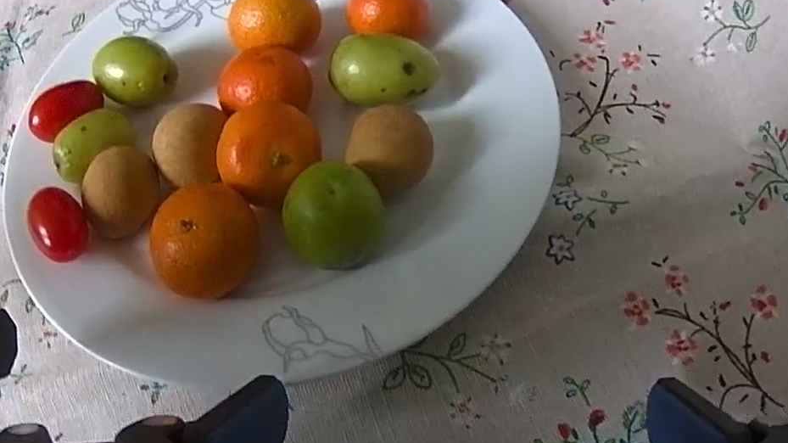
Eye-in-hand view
To bring the large orange at (203, 231) horizontally closer to the green fruit at (331, 208), is moving it rightward in the image the wrong way?
no
Of the two ends of the x-interval covering the large orange at (203, 231) and the green fruit at (331, 208), which, left or right, is set by the green fruit at (331, 208)?
right
